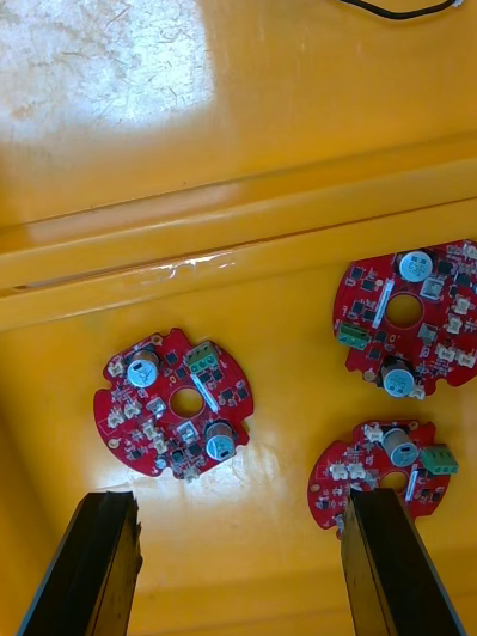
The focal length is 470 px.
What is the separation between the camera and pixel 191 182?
0.791ft

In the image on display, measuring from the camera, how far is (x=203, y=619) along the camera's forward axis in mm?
351

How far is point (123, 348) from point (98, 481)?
0.327ft

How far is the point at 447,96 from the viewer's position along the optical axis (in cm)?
22.0

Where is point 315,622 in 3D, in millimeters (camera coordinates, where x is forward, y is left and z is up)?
(338, -53, -211)

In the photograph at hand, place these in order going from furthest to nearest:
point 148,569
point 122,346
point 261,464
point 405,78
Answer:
point 148,569 → point 261,464 → point 122,346 → point 405,78

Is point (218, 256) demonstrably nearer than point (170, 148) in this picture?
Yes

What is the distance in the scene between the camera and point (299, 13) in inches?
8.26

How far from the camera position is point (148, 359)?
0.254 m

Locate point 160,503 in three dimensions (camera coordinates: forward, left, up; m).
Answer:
(0.319, 0.051, -0.122)

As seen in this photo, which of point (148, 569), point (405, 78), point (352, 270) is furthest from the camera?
point (148, 569)

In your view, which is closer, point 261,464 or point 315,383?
point 315,383

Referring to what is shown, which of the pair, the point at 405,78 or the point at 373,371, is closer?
the point at 405,78

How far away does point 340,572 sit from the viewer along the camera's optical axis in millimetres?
333

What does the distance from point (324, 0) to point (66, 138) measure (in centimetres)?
14.3

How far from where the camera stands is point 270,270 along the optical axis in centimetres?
19.1

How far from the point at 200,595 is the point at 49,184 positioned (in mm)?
296

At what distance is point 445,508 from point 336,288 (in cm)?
17.0

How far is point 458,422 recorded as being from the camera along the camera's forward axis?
0.286 meters

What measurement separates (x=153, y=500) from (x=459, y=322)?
221mm

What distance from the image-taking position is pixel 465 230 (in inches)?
7.11

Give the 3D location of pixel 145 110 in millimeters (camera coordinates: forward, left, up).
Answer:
(229, 47, 104)
